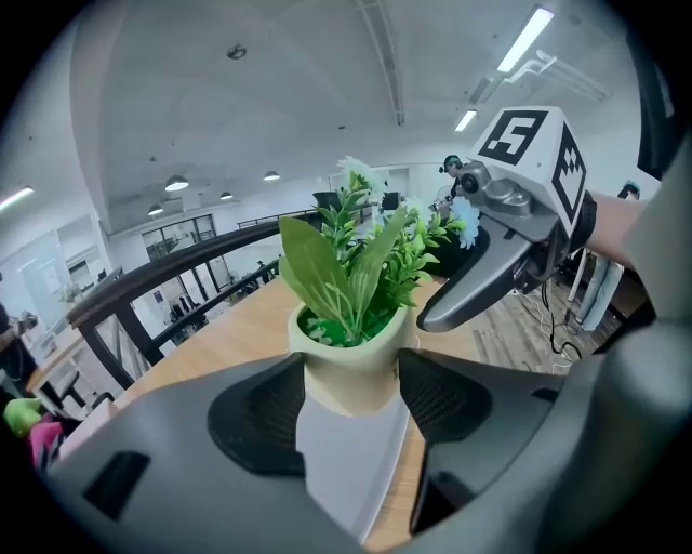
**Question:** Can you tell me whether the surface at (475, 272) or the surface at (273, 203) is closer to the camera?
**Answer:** The surface at (475, 272).

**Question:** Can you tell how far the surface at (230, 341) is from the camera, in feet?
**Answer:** Approx. 1.3 ft.

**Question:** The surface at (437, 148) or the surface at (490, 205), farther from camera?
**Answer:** The surface at (437, 148).

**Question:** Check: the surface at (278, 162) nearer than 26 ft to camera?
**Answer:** Yes.

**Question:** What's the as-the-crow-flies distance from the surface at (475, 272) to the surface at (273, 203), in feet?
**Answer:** Approx. 23.7 ft.

